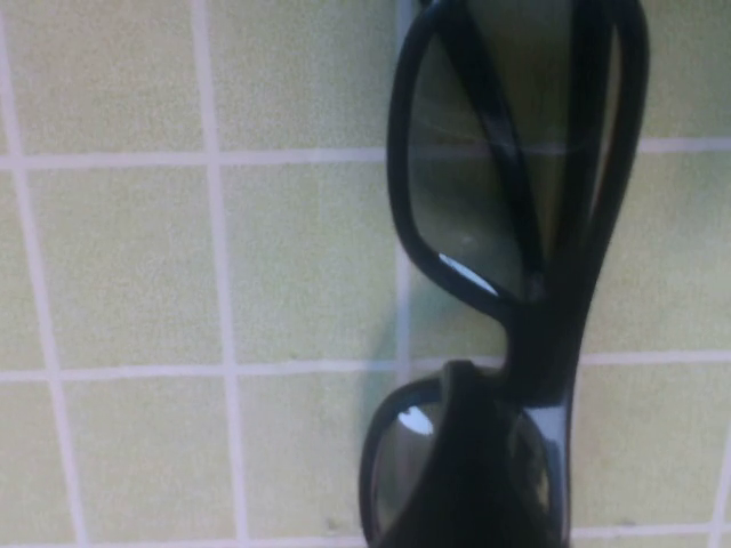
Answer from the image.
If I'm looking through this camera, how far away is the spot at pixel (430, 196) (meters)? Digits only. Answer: 0.158
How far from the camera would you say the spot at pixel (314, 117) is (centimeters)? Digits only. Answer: 15.4
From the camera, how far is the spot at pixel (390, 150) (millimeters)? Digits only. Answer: 156
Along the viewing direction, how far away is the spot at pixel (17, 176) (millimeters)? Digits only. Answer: 157
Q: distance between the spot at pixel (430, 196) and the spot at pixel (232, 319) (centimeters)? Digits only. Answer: 5.6
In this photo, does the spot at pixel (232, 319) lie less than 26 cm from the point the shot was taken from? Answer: Yes
